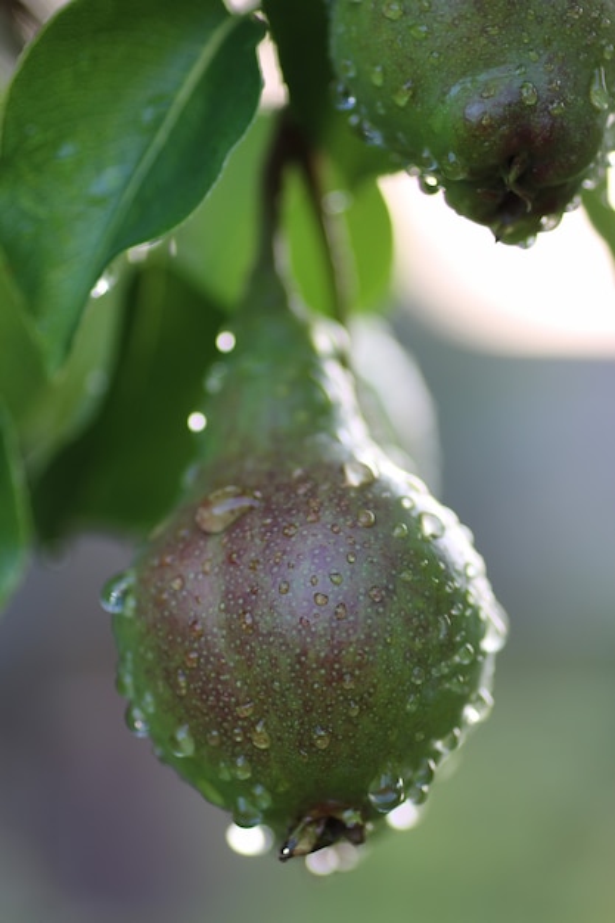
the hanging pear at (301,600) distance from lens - 19 cm
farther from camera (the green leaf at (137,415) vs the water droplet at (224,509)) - the green leaf
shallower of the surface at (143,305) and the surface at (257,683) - the surface at (257,683)
